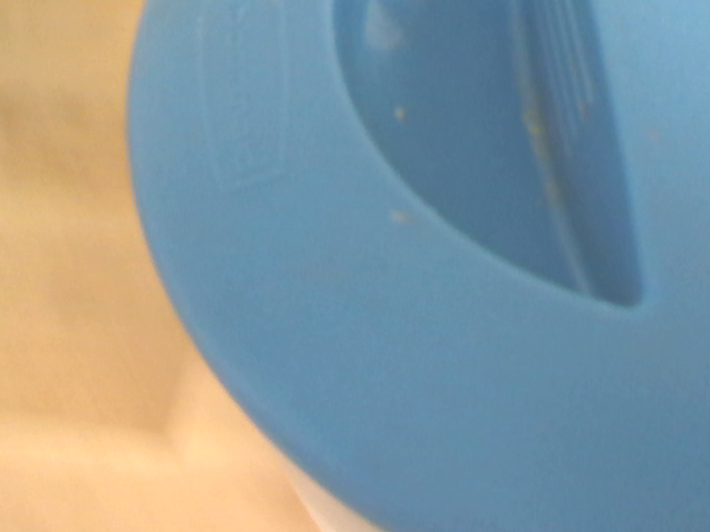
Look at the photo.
Find the depth of the spot at pixel (x=231, y=481).
(1) 2.699 meters
(2) 1.408 meters
(3) 0.383 meters
(4) 0.735 meters
3

How far off is the spot at pixel (x=36, y=63) from the spot at pixel (x=96, y=271)?
(1) 0.101 meters
(2) 0.066 meters
1

Give the depth of the spot at pixel (x=36, y=63) relative to the camera.
(1) 0.282 meters
(2) 0.439 meters
2

